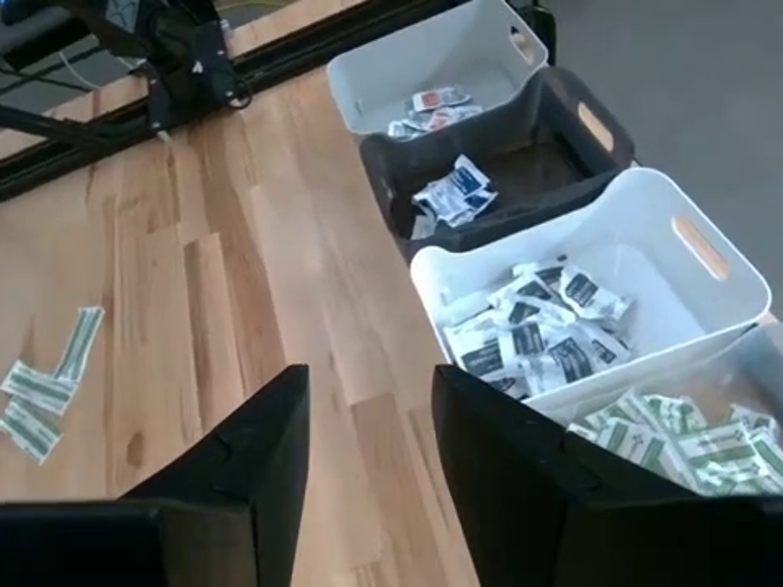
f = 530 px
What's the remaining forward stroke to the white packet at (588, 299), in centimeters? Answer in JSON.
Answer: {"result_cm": 28}
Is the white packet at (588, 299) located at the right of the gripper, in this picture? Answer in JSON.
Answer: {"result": true}
